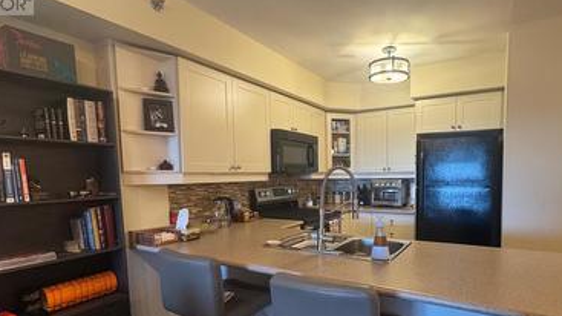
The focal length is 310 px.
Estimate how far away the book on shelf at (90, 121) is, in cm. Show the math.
Endpoints: (89, 100), (92, 142)
Actual size ≈ 24.1 cm
Size in pixels = √((92 - 89)² + (142 - 100)²) = 42 px
Depth = focal length · actual size / size in pixels = 310 · 24.1 / 42 = 177.9 cm
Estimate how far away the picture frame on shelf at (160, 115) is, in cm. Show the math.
Endpoints: (158, 98), (158, 132)
Actual size ≈ 23.5 cm
Size in pixels = 132 - 98 = 34 px
Depth = focal length · actual size / size in pixels = 310 · 23.5 / 34 = 214.3 cm
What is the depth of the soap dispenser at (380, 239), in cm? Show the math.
Endpoints: (380, 218), (380, 260)
Actual size ≈ 20.7 cm
Size in pixels = 260 - 218 = 42 px
Depth = focal length · actual size / size in pixels = 310 · 20.7 / 42 = 152.8 cm
